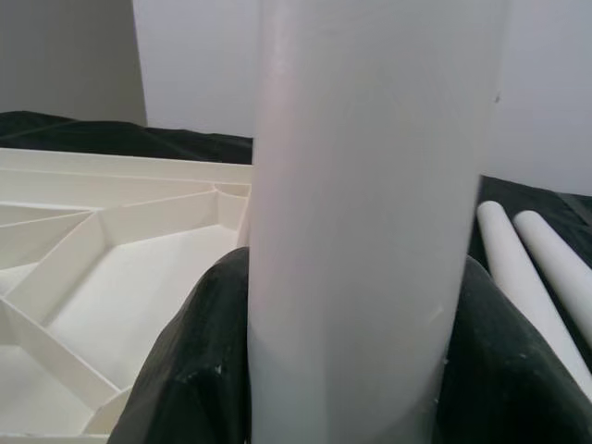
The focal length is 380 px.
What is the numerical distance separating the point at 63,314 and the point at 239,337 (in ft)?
0.680

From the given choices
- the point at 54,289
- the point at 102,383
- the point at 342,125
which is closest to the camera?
the point at 342,125

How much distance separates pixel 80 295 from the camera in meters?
0.237

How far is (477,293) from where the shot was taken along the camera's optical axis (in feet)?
0.209

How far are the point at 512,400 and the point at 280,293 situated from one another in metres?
0.037

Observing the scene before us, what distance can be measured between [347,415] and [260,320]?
2.0 centimetres

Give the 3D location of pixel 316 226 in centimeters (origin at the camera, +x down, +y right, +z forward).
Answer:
(0.1, 0.3, 5.5)

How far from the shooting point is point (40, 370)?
18.4cm

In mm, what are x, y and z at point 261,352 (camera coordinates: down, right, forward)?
(22, -6, 62)

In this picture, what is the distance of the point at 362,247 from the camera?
5.5 centimetres

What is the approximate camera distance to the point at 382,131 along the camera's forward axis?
0.177 feet

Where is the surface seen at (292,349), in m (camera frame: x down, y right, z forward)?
(0.020, -0.001, 0.058)

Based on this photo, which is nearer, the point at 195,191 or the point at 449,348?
the point at 449,348

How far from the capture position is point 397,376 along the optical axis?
58mm

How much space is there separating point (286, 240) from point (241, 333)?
18 millimetres

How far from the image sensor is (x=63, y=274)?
23.5cm

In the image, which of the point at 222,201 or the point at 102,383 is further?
the point at 222,201

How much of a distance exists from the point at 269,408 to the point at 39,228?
0.850ft

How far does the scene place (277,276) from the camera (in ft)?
0.190

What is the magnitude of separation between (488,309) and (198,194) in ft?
0.900

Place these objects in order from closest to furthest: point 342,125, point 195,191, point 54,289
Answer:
point 342,125
point 54,289
point 195,191

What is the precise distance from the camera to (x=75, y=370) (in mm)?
168

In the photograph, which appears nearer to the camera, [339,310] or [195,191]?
[339,310]
